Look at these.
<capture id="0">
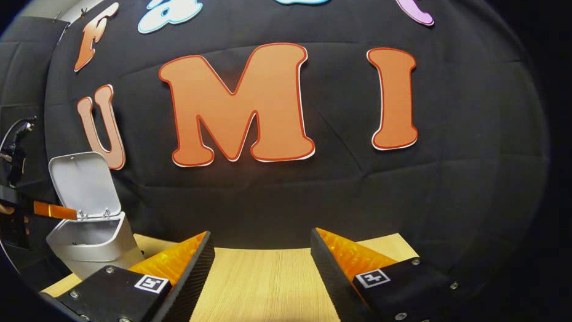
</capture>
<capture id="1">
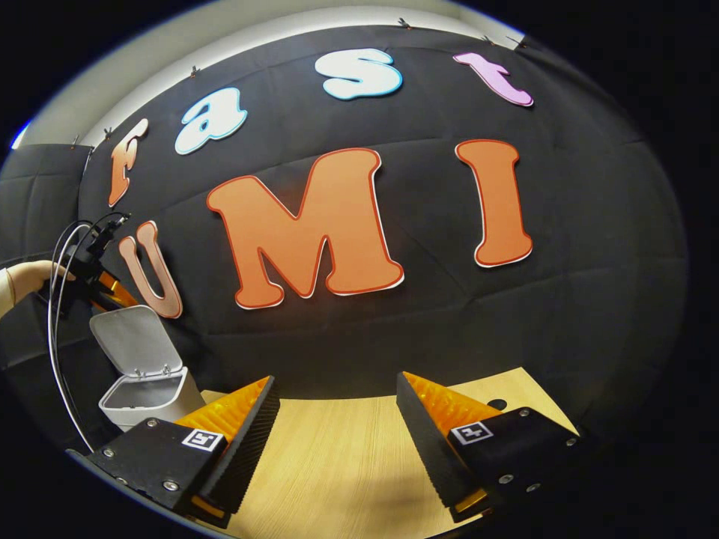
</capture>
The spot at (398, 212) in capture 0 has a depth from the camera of 0.569m.
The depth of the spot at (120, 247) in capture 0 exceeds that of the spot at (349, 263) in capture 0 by 0.162m.
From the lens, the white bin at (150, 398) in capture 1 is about 0.309m away.
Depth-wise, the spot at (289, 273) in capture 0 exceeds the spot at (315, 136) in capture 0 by 0.101m.
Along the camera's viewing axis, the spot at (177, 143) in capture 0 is 0.459m out.
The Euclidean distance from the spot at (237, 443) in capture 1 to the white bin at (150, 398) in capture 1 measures 0.541m.
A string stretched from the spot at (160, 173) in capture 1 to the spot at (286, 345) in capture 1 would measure 0.621m.
